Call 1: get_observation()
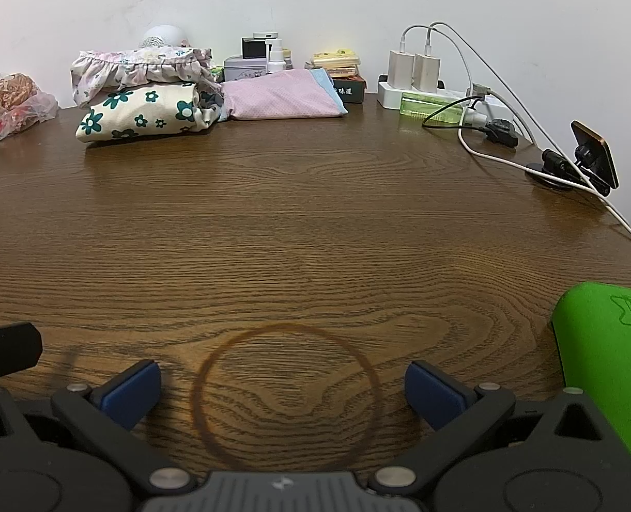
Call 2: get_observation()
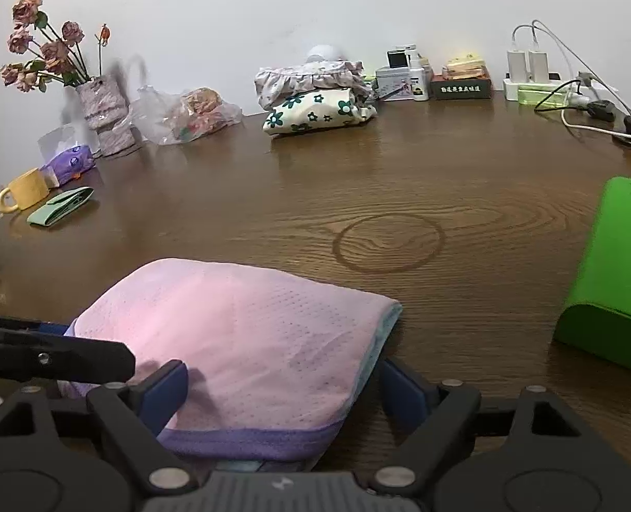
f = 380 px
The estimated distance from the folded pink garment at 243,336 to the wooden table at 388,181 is 23.6 cm.
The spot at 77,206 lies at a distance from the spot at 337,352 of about 60.2 cm.
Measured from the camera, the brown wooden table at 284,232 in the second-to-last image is 25.0 cm away.
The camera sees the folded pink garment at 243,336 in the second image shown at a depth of 16.7 cm.
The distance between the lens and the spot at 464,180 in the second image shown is 32.4 cm.
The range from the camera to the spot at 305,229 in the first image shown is 25.3 cm.
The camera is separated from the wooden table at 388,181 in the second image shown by 35.3 cm.
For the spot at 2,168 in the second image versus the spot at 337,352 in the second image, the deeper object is the spot at 2,168 in the second image.
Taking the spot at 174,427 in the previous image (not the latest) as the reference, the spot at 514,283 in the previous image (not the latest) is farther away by 8.5 cm.
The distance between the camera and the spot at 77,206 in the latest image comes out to 57.2 cm.
